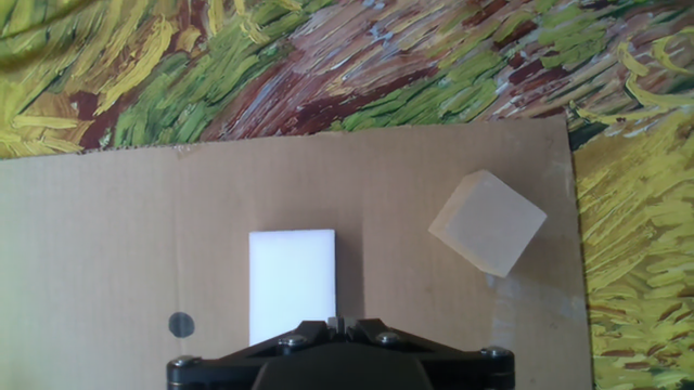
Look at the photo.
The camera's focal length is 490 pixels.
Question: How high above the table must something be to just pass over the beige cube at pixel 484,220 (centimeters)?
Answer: 6.4 centimetres

